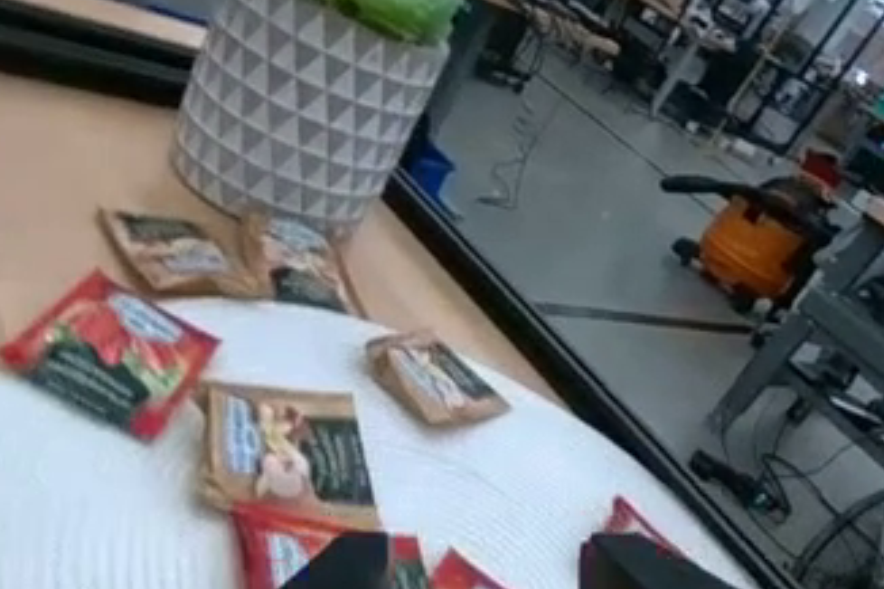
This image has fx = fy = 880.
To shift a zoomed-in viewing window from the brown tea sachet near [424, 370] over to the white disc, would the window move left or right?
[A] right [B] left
B
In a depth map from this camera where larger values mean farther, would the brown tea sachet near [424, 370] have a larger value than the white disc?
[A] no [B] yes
B
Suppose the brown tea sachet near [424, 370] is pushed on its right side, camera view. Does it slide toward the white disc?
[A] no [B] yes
B
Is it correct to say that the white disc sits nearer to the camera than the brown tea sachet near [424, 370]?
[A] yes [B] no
A
